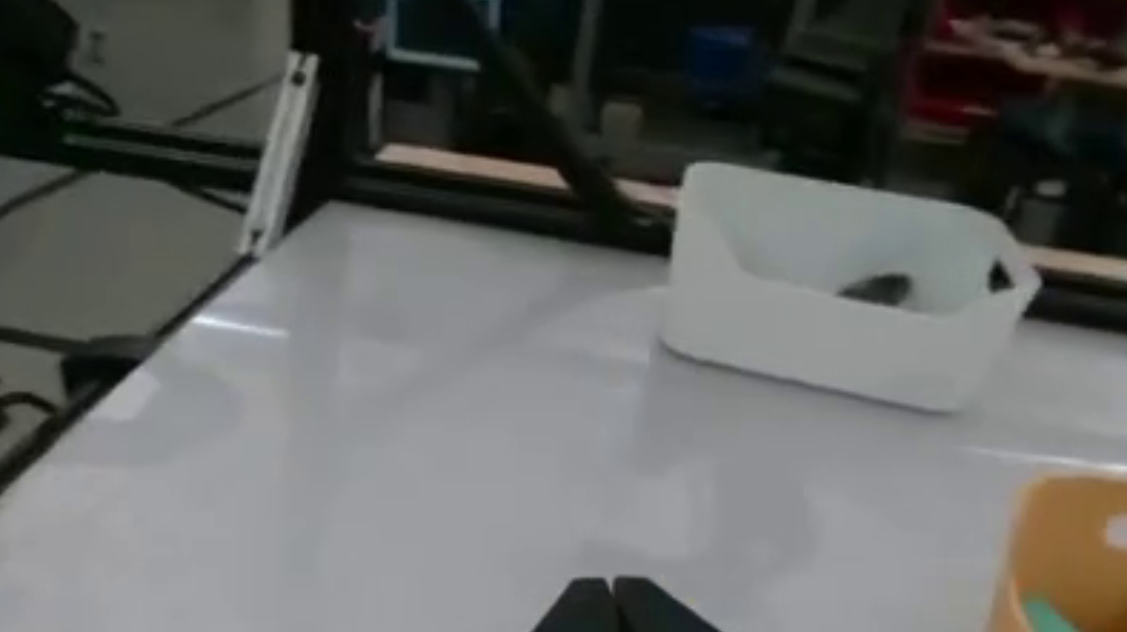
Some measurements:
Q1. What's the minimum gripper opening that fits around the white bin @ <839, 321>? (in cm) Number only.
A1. 18.8

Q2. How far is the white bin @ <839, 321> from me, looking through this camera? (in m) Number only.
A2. 0.506

